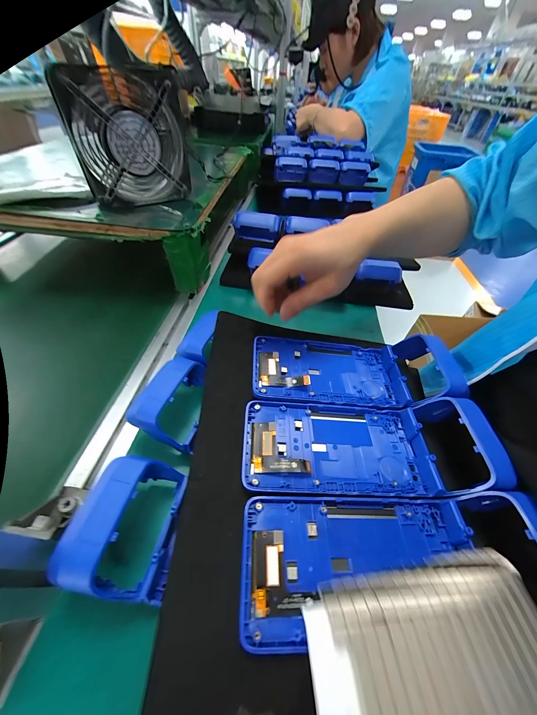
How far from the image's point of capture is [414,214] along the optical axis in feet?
0.97

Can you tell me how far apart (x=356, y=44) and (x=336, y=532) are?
1.26m

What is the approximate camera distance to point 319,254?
0.801 feet

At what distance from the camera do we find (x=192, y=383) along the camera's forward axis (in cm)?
29.8

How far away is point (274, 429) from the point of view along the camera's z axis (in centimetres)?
23.1

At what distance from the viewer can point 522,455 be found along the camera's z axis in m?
0.19

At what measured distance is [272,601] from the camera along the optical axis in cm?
16.0

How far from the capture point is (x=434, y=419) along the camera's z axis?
265mm

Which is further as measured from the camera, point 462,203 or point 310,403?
point 462,203

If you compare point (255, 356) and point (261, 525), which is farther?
point (255, 356)

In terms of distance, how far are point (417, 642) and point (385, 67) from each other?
1214 millimetres

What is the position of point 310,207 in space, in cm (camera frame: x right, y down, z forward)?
(11.5, -41.2, 69.6)

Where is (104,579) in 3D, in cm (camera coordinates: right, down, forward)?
(-11.7, 15.9, 18.1)

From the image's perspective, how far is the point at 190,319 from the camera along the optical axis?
0.39 m

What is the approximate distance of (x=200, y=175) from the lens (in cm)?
61.5

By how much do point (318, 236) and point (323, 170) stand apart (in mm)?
602

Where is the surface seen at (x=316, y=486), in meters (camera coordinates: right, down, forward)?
(0.039, 0.106, 0.207)

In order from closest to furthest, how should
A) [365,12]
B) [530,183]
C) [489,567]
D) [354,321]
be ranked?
[489,567] → [530,183] → [354,321] → [365,12]

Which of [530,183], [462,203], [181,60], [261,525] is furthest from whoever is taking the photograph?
[181,60]

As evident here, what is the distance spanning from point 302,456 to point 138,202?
45.5 centimetres

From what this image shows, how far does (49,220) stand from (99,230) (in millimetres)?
73

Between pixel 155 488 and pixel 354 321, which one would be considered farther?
pixel 354 321

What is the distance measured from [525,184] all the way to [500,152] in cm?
7.0
